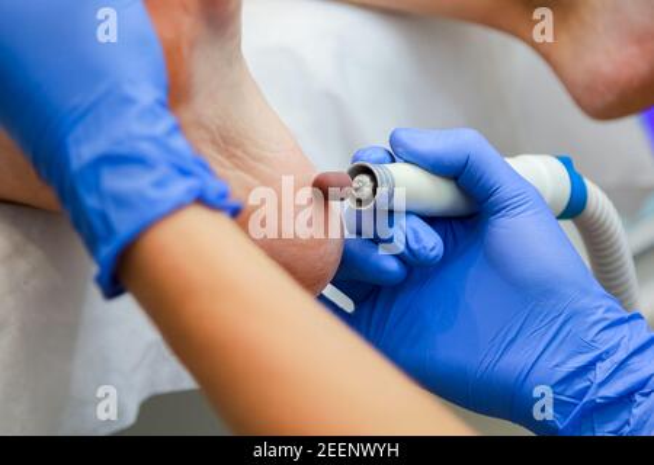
Q: The white handpiece body — how wide is it in reality (inches)?
A: 1.1 in.
